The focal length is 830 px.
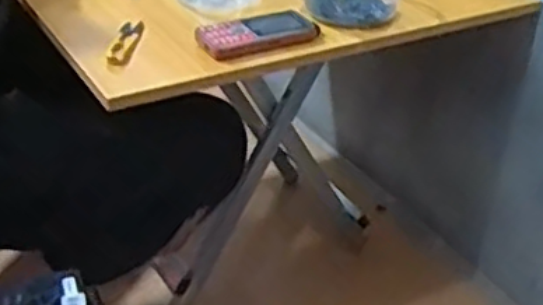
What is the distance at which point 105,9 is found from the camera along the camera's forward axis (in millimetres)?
1027

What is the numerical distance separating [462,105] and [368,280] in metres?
0.32

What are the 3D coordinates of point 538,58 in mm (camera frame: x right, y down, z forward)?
(351, -124, 1057)

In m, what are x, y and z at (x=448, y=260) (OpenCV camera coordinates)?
(0.282, 0.174, 1.306)

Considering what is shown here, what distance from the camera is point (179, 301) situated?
1.20 m

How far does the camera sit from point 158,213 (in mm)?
976

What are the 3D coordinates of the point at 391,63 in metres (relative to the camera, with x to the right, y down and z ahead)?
(0.194, -0.144, 1.325)

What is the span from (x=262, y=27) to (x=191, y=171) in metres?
0.18

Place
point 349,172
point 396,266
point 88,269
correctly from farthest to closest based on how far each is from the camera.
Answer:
point 349,172 → point 396,266 → point 88,269

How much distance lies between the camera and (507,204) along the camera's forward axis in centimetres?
119.7

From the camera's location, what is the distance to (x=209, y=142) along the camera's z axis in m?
0.94

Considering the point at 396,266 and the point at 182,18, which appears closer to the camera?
the point at 182,18

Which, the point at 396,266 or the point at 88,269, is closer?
the point at 88,269

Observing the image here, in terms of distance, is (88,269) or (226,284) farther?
(226,284)

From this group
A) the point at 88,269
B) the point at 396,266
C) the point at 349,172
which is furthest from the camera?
the point at 349,172

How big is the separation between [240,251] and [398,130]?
34.1cm

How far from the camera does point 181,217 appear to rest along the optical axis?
3.245ft

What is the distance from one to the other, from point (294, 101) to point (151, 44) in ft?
0.87

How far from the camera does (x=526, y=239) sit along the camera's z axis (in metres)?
1.17

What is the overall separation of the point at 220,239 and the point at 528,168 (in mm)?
447

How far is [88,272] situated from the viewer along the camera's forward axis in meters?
0.98

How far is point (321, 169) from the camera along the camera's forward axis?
57.63 inches

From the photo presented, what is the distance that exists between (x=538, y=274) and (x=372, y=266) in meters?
0.28
